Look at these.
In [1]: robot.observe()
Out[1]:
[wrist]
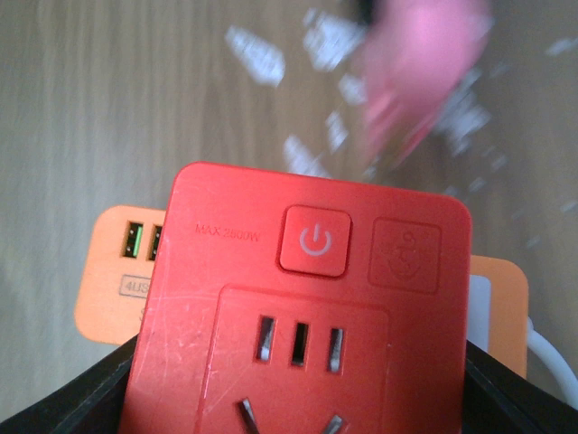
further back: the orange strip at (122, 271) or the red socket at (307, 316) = The orange strip
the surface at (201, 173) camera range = 2.6 inches
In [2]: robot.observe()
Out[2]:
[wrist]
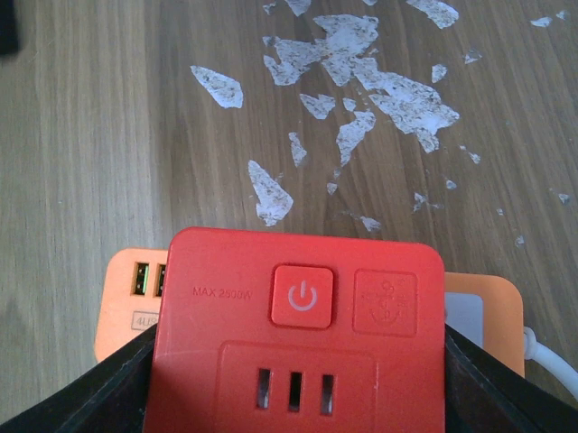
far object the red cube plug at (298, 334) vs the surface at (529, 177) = The surface at (529, 177)
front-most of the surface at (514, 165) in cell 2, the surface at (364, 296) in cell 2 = The surface at (364, 296) in cell 2
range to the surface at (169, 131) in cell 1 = 6.5 inches
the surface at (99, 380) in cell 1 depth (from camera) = 2.4 inches
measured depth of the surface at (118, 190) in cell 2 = 7.1 inches
